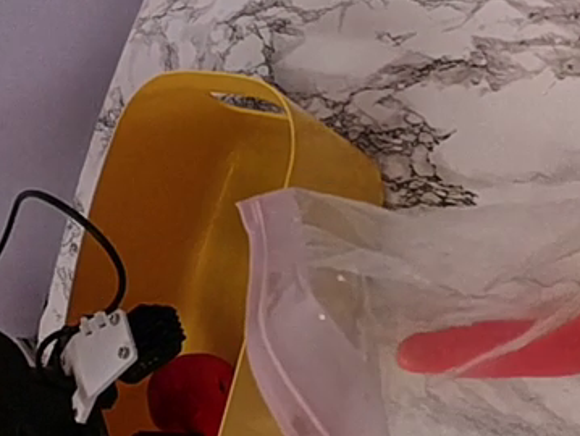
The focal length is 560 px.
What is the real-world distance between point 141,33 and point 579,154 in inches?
22.35

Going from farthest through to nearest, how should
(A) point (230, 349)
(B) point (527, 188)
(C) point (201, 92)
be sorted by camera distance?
(A) point (230, 349) → (C) point (201, 92) → (B) point (527, 188)

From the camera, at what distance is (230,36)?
550mm

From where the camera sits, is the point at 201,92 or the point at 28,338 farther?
the point at 28,338

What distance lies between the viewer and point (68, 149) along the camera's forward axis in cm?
77.1

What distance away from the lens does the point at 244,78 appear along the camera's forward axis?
33.4 centimetres

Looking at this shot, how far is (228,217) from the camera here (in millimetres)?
490

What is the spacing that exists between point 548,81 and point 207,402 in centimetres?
32.9

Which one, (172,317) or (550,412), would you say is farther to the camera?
(172,317)

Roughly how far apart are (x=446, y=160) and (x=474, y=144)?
0.072ft

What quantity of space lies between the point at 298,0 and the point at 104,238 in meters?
0.27

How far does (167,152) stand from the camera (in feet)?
1.51

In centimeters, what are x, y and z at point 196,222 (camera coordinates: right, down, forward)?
(-8.5, 0.4, 49.9)

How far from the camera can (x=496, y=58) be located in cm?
34.8

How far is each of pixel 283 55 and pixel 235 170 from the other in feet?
0.37

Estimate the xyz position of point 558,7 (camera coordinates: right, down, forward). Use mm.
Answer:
(175, -142, 322)

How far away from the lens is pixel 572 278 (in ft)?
0.95

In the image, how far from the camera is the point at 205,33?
58.0 cm

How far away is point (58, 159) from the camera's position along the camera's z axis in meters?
0.76

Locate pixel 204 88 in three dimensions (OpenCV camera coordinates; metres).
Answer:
(-0.063, -0.093, 0.395)

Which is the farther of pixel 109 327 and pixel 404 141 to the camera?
pixel 404 141

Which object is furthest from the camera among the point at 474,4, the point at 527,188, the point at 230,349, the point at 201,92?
the point at 230,349

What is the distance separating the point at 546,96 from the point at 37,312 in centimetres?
76.1
